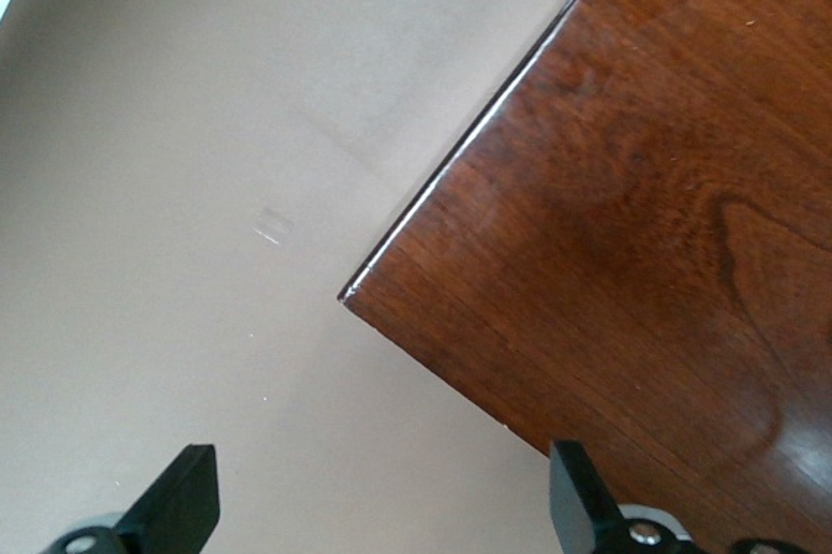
Q: How far should I advance the hand so its fingertips are level with the box at x=677, y=201? Measure in cm.
A: 11.6 cm
Q: Would the gripper have to move left or right to meet the box at x=677, y=201?
A: Right
Q: wrist cam: the box at x=677, y=201 above or below the jaws' center line, how far
Measure in cm.
A: Up 7.6 cm
